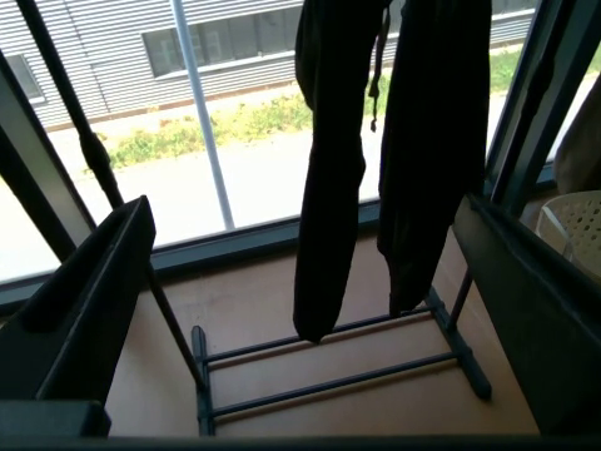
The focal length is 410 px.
> What's farther from the viewpoint: the point at x=413, y=411 or the point at x=20, y=143?
point at x=413, y=411
> Please give distance of the point at x=20, y=143 from the point at x=117, y=138. Answer in metres. Leave out the unit.
0.27
> Is the point at x=29, y=75 further away from the camera than the point at x=25, y=249?
Nope.
> Could you tell me how far apart the point at x=276, y=351 and the point at x=25, y=249 really are (metres)? Leave out the unit.
0.82
> Estimate how far from the lens the point at x=117, y=138 is. Answer in metres. Leave out the unit.
1.16
> Tell me how far into the scene the point at x=276, y=351 sits, measured from the camera. Answer in metres. Leave out the unit.
1.22
> Checking: how far is the point at x=149, y=426 from my camera right now (metres)? Leave out the unit.
1.07
